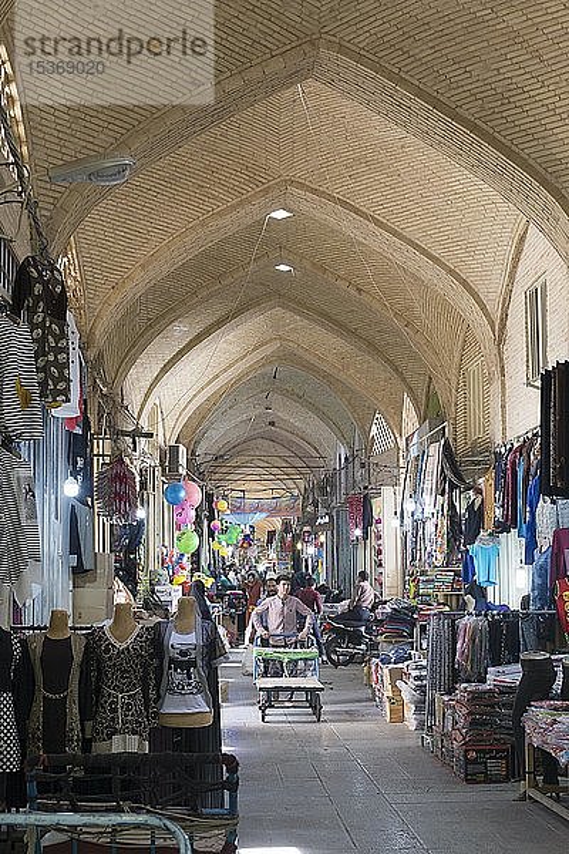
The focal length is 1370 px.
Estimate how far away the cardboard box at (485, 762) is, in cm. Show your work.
Endpoints: (453, 764), (511, 764)
Physical size ≈ 38.6 cm
Size in the image = 511 - 453 = 58 px
Distance = focal length * physical size / size in the image = 1370 * 38.6 / 58 = 911.8 cm
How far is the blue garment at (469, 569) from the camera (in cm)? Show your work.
Endpoints: (467, 549), (468, 583)
Physical size ≈ 39.2 cm
Size in the image = sqrt((468 - 467)^2 + (583 - 549)^2) = 34 px
Distance = focal length * physical size / size in the image = 1370 * 39.2 / 34 = 1579.5 cm
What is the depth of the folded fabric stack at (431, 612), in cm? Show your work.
Endpoints: (417, 614), (449, 611)
Physical size ≈ 34.6 cm
Size in the image = sqrt((449 - 417)^2 + (614 - 611)^2) = 32 px
Distance = focal length * physical size / size in the image = 1370 * 34.6 / 32 = 1481.3 cm
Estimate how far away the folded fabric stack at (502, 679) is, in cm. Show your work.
Endpoints: (486, 677), (521, 677)
Physical size ≈ 24.2 cm
Size in the image = 521 - 486 = 35 px
Distance = focal length * physical size / size in the image = 1370 * 24.2 / 35 = 947.3 cm
